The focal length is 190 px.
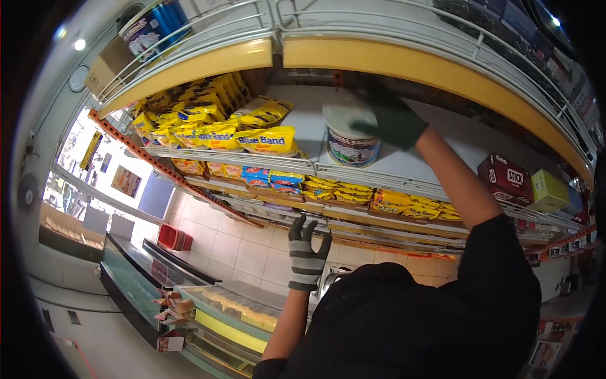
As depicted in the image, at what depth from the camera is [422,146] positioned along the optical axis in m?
0.31

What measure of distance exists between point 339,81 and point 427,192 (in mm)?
491

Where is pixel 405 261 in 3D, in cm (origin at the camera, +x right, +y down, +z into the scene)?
(103.4, 75.6, 189.3)

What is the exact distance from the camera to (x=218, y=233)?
2.32 meters

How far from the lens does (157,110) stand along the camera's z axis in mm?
591

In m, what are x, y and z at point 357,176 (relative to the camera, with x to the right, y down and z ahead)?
(0.119, -0.045, 0.503)

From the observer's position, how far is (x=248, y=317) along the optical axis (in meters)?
1.22

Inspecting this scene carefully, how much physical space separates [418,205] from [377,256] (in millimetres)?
1505

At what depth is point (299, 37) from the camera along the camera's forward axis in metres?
0.17

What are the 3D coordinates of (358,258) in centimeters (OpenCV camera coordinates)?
(49.6, 70.4, 199.1)

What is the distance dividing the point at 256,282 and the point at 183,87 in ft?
6.71

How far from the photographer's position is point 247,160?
22.19 inches

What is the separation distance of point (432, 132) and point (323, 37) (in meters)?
0.26

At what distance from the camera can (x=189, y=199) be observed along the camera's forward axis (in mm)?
2600

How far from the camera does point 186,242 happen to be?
7.125 ft

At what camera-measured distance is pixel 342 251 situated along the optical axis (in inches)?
79.59
